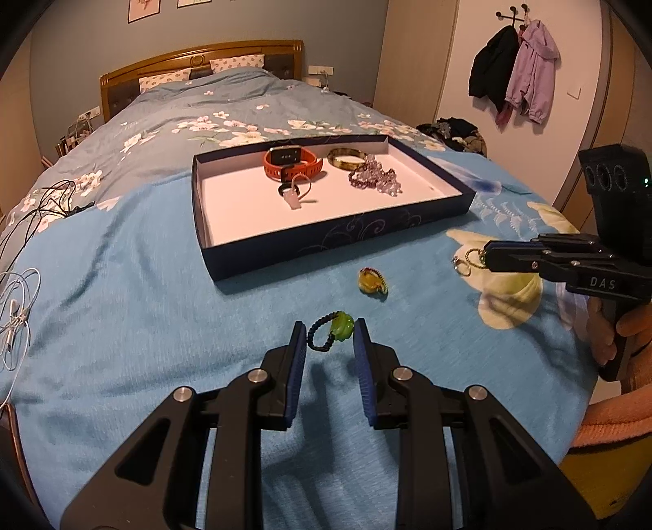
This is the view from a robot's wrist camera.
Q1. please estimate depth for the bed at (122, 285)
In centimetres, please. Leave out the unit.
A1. 15.2

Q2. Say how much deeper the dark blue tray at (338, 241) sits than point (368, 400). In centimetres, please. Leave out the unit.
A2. 13.0

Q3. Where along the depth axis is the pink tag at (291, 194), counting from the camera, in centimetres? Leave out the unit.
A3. 24.2

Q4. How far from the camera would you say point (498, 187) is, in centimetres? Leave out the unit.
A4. 35.7

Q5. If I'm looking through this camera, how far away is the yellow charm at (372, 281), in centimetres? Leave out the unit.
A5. 17.8

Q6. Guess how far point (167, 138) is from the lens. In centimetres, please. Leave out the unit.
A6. 47.4

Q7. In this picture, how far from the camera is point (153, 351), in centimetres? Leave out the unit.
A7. 12.4

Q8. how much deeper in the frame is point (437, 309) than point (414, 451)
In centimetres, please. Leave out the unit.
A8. 12.7

